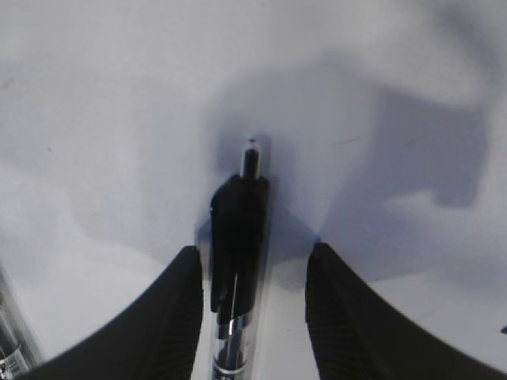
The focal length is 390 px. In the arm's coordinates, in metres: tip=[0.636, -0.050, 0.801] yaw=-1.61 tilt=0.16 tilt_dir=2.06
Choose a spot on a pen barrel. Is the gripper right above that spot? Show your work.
Pen barrel: pixel (237, 261)
Spot straight below the gripper: (251, 256)
Offset right in the picture ~ -0.002 m
Offset up in the picture ~ 0.007 m
Picture right, in the arm's axes = (cos(yaw), sin(yaw)) = (cos(-1.61), sin(-1.61)) = (-0.039, -0.999)
Picture up, in the arm's axes = (-sin(yaw), cos(yaw)) = (0.999, -0.039)
Move = offset right * picture right + offset up * picture up = -0.002 * (-0.039, -0.999) + 0.007 * (0.999, -0.039) = (0.007, 0.002) m
New position = tip + move = (0.636, -0.050) + (0.007, 0.002) = (0.643, -0.048) m
Length of the move = sqrt(0.007**2 + 0.002**2) = 0.007 m
Lined up (within 0.02 m)? 0.007 < 0.02, so yes
